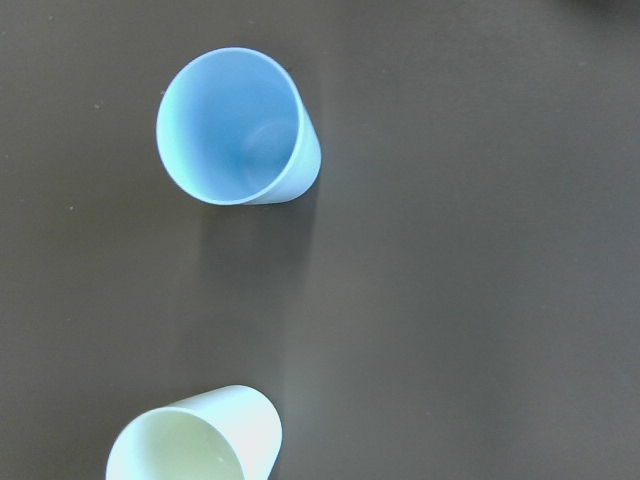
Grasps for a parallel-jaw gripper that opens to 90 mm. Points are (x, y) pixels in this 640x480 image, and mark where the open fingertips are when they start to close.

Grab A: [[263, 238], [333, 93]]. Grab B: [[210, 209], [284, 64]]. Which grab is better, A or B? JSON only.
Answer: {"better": "B", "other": "slips"}

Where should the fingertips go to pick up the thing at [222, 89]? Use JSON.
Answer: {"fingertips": [[204, 206], [290, 67]]}

